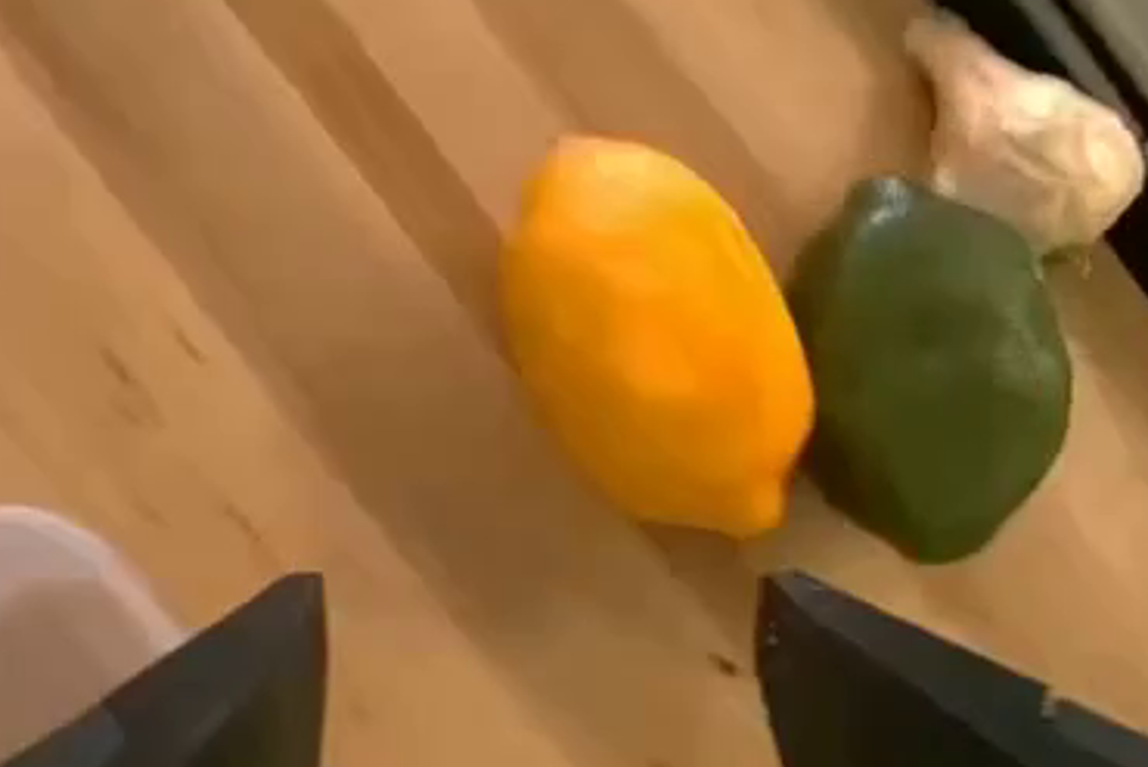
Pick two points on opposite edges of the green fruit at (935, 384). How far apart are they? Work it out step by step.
Actual size ≈ 7.2 cm
Opposite edges: (916, 187), (953, 558)
Size in the image = √((953 − 916)² + (558 − 187)²) = 373 px
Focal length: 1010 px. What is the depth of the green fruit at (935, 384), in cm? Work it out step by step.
Depth = focal length × actual size / size in the image = 1010 × 7.2 / 373 = 19.5 cm
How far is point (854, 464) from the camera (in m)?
0.192
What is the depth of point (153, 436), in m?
0.197
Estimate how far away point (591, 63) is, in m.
0.221
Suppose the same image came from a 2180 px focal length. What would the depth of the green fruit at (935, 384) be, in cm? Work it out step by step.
Depth = focal length × actual size / size in the image = 2180 × 7.2 / 373 = 42.1 cm
